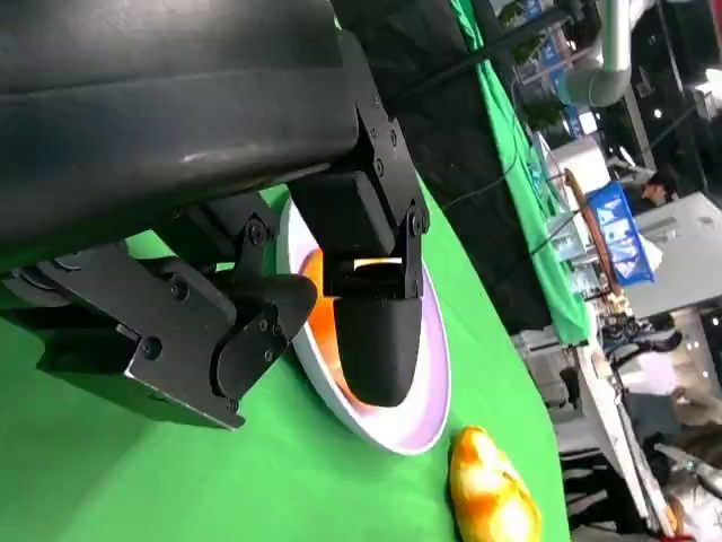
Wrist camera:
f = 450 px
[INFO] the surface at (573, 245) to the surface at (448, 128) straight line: 39.2 cm
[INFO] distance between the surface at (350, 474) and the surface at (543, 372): 348.1 cm
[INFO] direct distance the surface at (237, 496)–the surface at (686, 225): 164.9 cm
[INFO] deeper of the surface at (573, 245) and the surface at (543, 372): The surface at (543, 372)
